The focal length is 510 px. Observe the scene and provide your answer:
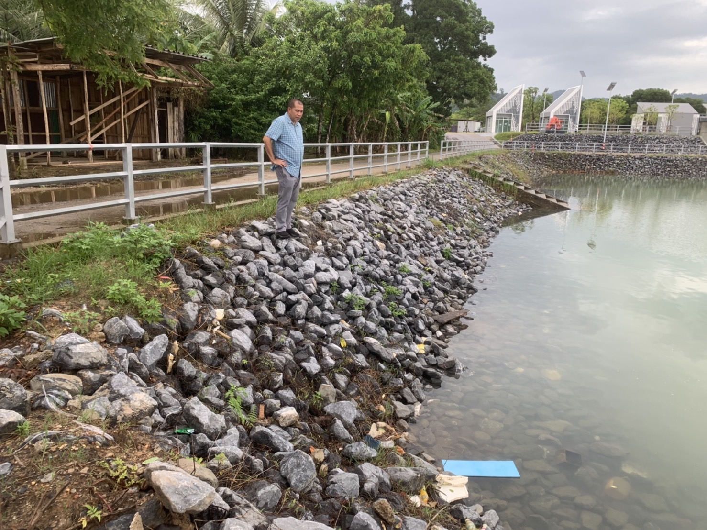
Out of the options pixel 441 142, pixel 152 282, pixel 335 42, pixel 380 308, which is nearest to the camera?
pixel 152 282

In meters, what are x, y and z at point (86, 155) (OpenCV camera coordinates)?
(-8.74, -3.60, 16.83)

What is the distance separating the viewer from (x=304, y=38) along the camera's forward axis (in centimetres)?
1900

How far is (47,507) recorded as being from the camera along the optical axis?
94.7 inches

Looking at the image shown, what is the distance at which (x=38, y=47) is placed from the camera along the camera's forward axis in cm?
1274

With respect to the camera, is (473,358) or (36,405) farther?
(473,358)

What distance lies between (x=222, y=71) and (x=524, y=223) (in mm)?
13860

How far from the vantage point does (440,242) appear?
501 inches

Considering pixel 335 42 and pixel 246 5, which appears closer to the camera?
pixel 335 42

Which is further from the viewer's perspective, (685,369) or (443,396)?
(685,369)

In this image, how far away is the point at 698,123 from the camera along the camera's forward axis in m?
70.1

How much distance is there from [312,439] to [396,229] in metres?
7.45

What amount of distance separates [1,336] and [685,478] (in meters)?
6.22

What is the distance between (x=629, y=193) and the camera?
31.3m

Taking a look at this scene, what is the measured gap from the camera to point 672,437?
228 inches

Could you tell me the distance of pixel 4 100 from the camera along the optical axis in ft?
42.5

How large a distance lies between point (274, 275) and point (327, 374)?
148 centimetres

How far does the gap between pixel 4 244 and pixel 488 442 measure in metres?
5.28

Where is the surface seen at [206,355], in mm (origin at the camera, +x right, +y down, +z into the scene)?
(-1262, 778, 4406)

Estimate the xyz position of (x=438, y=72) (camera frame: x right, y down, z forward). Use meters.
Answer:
(6.73, -15.17, 40.44)

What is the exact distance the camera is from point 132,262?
5.00 meters

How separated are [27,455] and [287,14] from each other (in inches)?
847

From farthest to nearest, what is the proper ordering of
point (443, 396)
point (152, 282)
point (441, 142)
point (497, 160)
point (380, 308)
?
1. point (497, 160)
2. point (441, 142)
3. point (380, 308)
4. point (443, 396)
5. point (152, 282)
